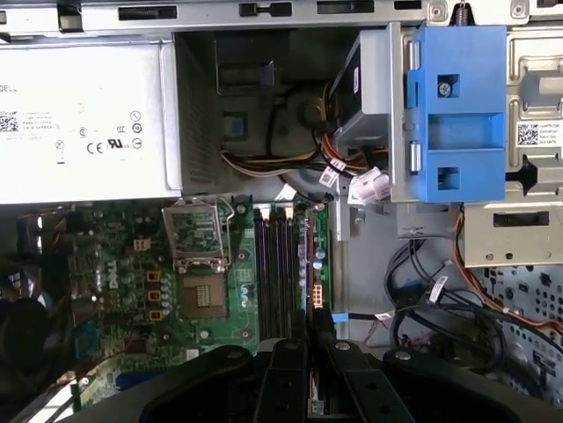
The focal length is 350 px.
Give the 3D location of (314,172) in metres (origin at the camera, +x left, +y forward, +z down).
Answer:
(-0.031, 0.330, -0.041)

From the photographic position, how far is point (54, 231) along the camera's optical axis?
28.4 centimetres

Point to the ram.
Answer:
(310, 275)

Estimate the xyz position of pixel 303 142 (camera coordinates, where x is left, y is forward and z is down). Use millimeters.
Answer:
(-20, 326, -68)

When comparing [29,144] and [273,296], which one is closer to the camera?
[29,144]

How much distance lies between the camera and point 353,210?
0.334 m

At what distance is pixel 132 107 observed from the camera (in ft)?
0.568

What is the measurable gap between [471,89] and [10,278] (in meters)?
0.285

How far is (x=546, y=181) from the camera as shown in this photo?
0.561 feet

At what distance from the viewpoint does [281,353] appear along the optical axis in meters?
0.109

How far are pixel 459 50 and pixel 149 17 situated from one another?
14.6 centimetres

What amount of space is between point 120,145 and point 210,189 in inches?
3.33

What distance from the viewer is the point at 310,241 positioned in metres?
0.318

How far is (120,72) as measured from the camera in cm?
17.2

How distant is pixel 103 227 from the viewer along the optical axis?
0.322m

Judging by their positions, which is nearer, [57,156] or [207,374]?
[207,374]

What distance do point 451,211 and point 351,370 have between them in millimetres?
220

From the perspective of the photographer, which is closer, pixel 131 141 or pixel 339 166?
pixel 131 141
